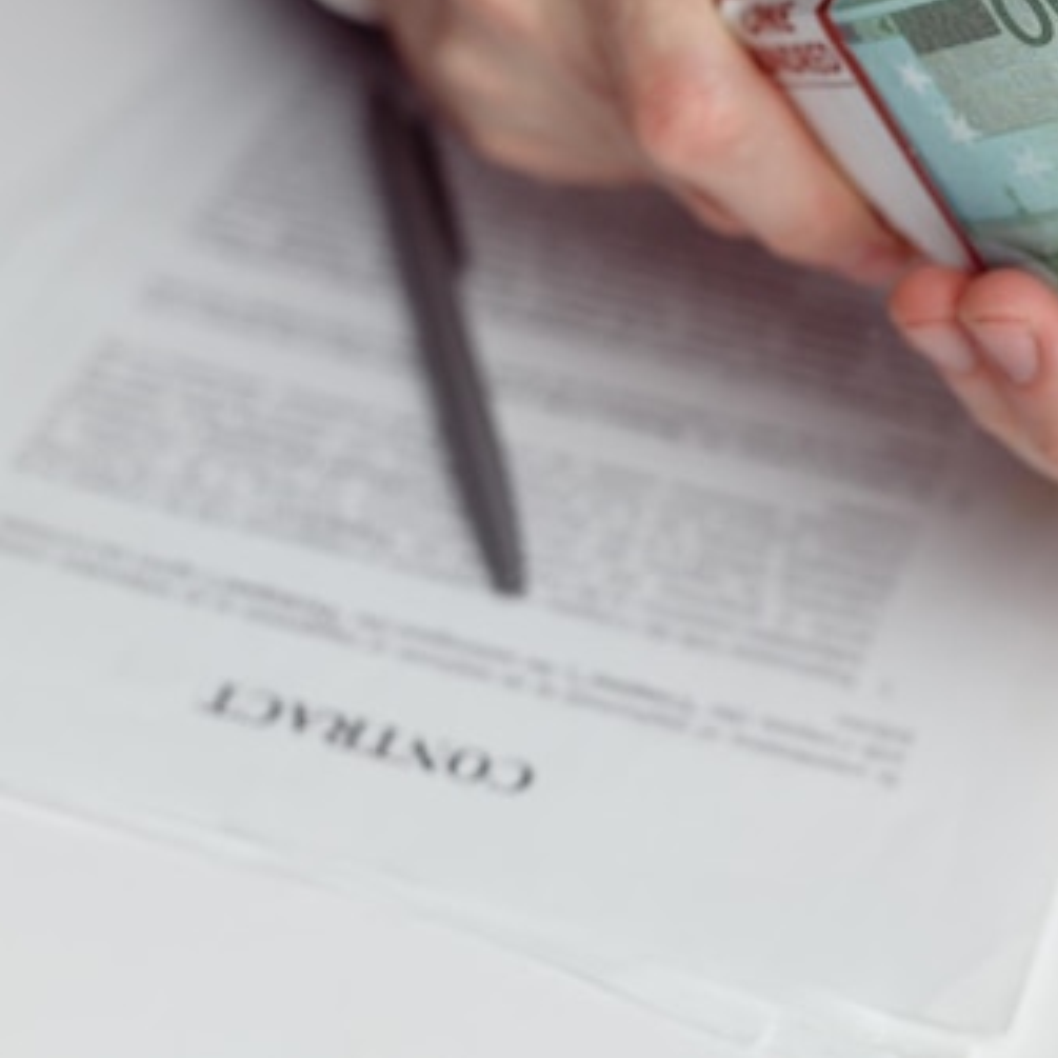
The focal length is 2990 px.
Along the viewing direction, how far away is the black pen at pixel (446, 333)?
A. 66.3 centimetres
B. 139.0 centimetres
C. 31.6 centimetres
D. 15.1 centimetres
A
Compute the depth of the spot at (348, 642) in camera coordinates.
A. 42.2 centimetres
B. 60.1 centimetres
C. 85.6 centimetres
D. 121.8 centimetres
B
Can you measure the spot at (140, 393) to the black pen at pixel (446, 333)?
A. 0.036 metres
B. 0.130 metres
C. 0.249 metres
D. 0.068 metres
D
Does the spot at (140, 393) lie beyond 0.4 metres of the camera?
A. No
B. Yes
B
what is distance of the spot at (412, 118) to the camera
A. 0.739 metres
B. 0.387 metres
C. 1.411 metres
A
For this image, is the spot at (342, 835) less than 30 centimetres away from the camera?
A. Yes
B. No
B
